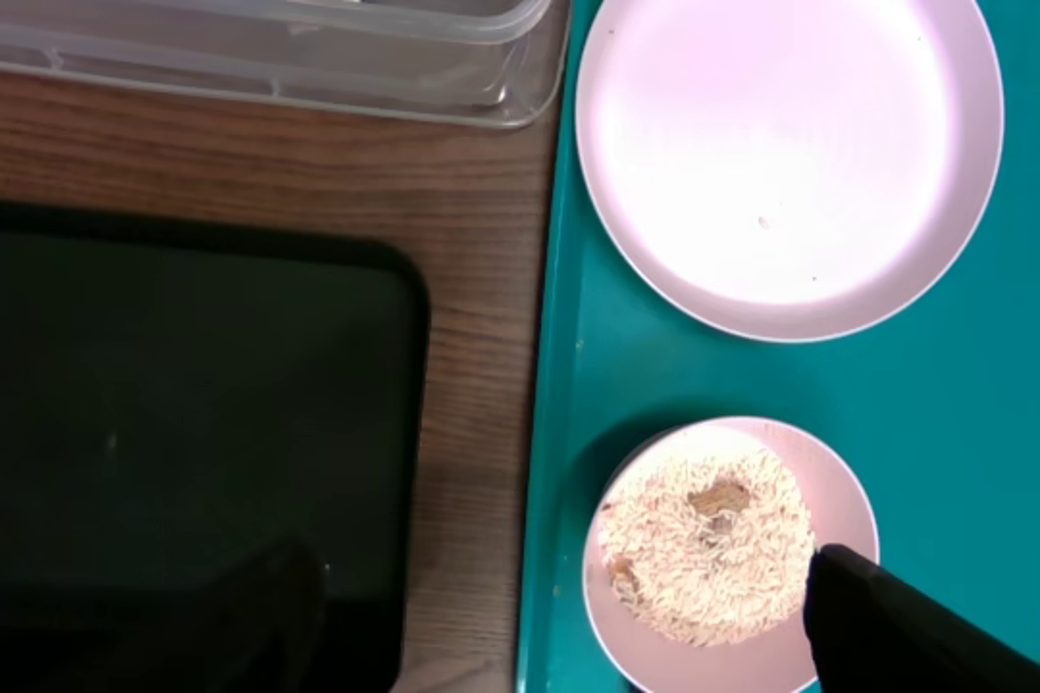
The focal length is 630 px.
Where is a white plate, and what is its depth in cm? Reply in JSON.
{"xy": [792, 118], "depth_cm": 27.7}
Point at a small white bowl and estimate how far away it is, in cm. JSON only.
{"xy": [763, 665], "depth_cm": 26.3}
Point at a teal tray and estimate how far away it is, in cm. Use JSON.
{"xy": [942, 395], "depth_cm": 29.6}
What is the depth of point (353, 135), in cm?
26.4
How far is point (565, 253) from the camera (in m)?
0.267
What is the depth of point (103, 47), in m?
0.249
